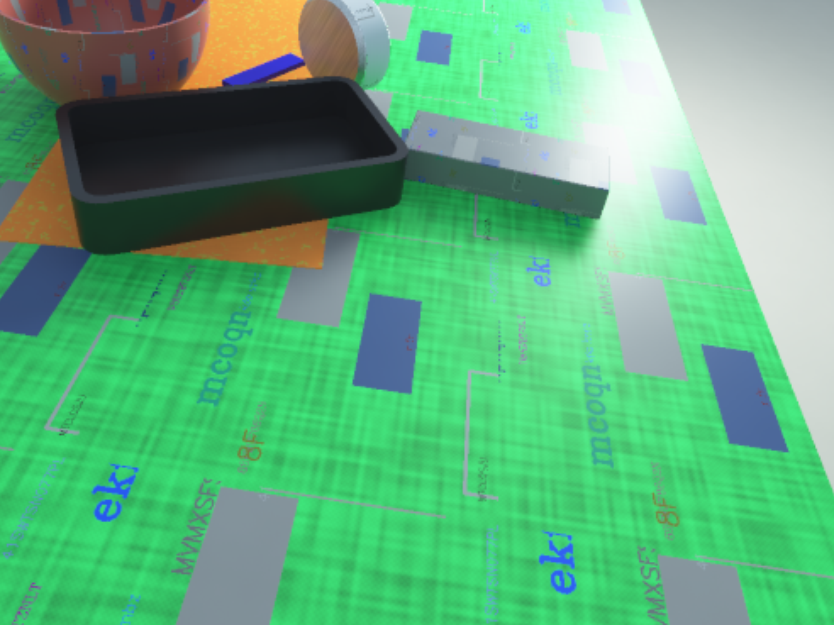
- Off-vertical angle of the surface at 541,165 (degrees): 90
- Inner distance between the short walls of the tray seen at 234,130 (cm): 20.2
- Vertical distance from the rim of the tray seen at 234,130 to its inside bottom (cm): 3.1
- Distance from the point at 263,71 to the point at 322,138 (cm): 11.9
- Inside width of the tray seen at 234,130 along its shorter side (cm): 11.0
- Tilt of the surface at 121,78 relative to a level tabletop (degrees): 75
